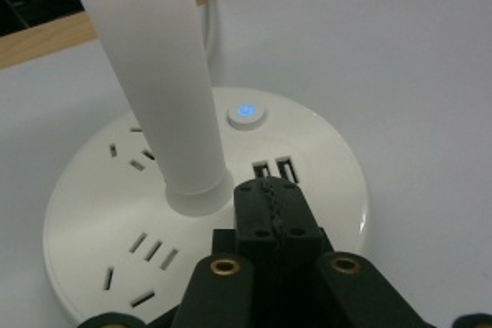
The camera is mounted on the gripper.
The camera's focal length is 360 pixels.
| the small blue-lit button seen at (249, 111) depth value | 14.4 centimeters |
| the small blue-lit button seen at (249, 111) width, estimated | 1.5 centimeters |
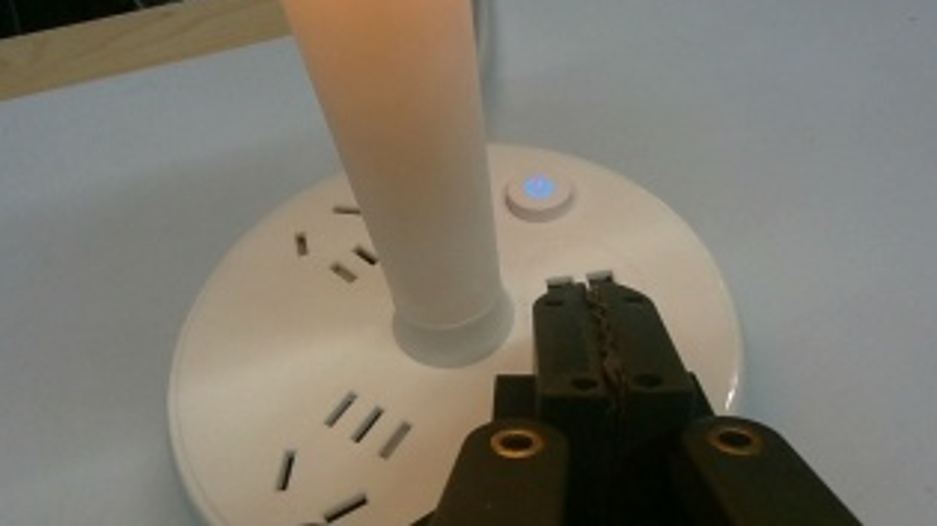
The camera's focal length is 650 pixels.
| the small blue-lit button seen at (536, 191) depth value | 15.0 centimeters |
